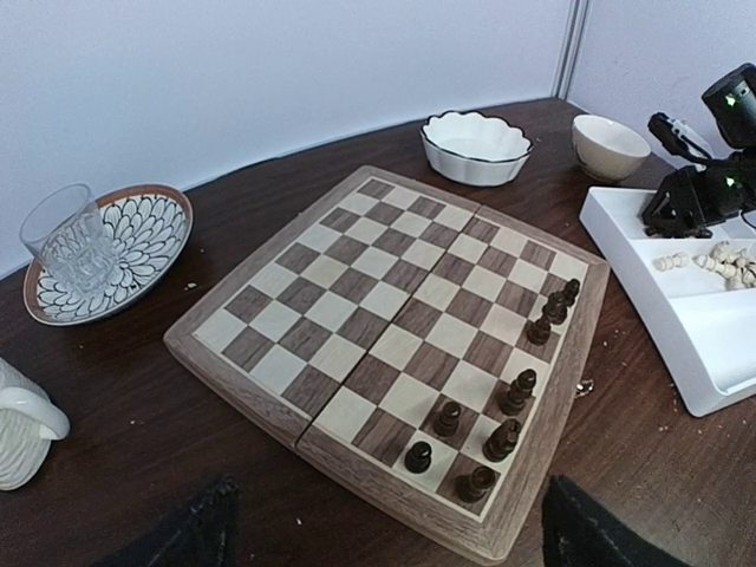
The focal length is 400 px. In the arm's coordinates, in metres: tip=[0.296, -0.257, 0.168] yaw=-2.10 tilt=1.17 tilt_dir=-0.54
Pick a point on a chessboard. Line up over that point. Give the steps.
Chessboard: pixel (405, 336)
Going straight down, the gripper lands at: (387, 556)
Gap right in the picture ≈ 0.011 m
Gap up in the picture ≈ 0.148 m
Picture right, in the arm's axes = (cos(yaw), sin(yaw)) = (cos(-2.10), sin(-2.10)) = (-0.505, -0.863)
Picture up, in the arm's axes = (-sin(yaw), cos(yaw)) = (0.863, -0.505)
Move = gap right · picture right + gap up · picture up = 0.011 · (-0.505, -0.863) + 0.148 · (0.863, -0.505) = (0.122, -0.084) m
Goal = tip + move = (0.296, -0.257) + (0.122, -0.084) = (0.418, -0.341) m
Distance to move = √(0.122² + (-0.084)²) = 0.148 m
Already lined up (within 0.02 m)? 0.148 ≥ 0.02, so no
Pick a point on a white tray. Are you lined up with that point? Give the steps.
White tray: pixel (699, 324)
Going straight down, the gripper lands at: (387, 556)
Gap right in the picture ≈ 0.317 m
Gap up in the picture ≈ 0.175 m
Picture right, in the arm's axes = (cos(yaw), sin(yaw)) = (cos(-2.10), sin(-2.10)) = (-0.505, -0.863)
Picture up, in the arm's axes = (-sin(yaw), cos(yaw)) = (0.863, -0.505)
Move = gap right · picture right + gap up · picture up = 0.317 · (-0.505, -0.863) + 0.175 · (0.863, -0.505) = (-0.009, -0.362) m
Goal = tip + move = (0.296, -0.257) + (-0.009, -0.362) = (0.287, -0.619) m
Distance to move = √((-0.009)² + (-0.362)²) = 0.362 m
Lined up (within 0.02 m)? 0.362 ≥ 0.02, so no
